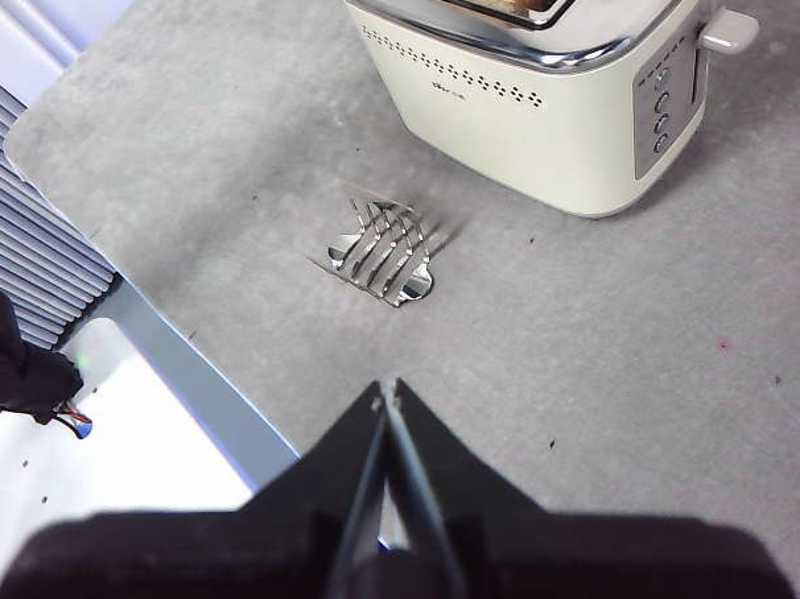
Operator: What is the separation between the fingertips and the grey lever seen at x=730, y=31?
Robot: Approximately 13.8 inches.
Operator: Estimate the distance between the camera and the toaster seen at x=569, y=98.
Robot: Approximately 13.7 inches.
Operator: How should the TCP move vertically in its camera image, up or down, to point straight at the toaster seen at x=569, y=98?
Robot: Up.
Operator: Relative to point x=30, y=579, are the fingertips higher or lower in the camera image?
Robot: Higher.
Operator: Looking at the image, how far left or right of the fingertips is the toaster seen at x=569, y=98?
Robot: Right 4.1 inches.
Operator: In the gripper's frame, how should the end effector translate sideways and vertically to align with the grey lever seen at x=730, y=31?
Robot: Right 7.9 inches; up 3.2 inches.
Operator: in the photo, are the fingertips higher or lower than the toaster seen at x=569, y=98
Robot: Lower.
